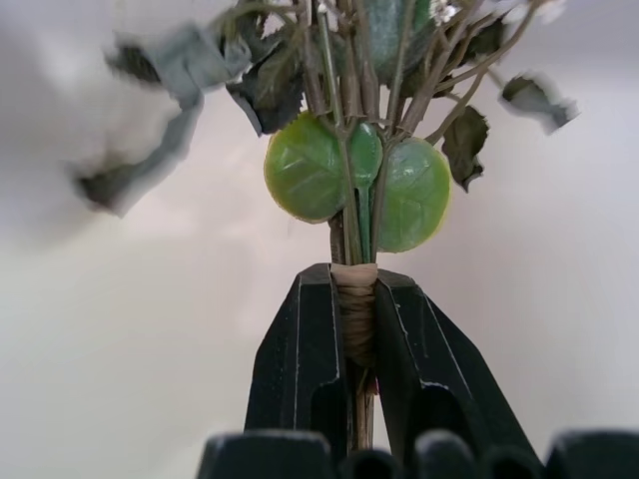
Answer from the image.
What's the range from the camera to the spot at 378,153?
Somewhere near 95 millimetres.
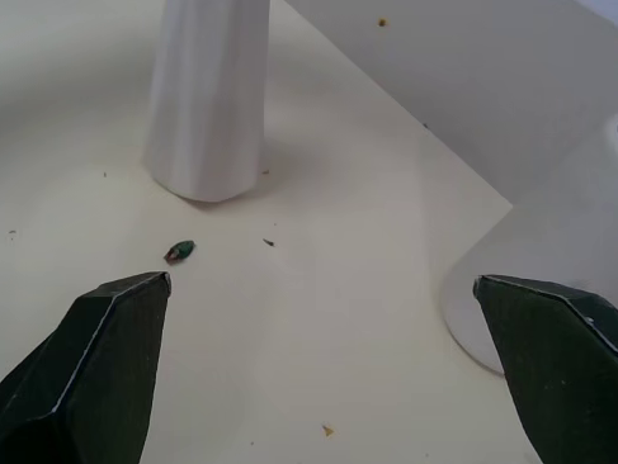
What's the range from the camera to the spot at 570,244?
Somewhere near 227 millimetres.
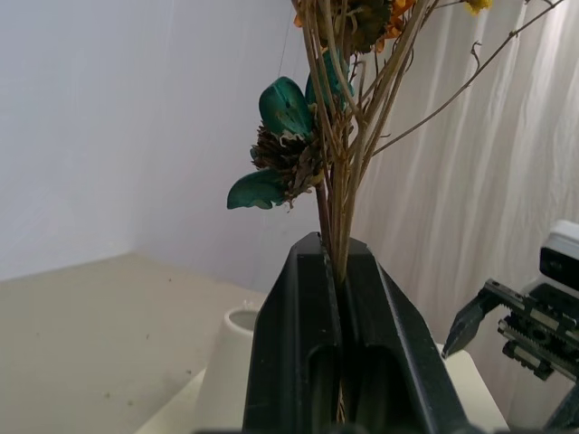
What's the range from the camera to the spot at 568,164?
Somewhere near 1090 millimetres.
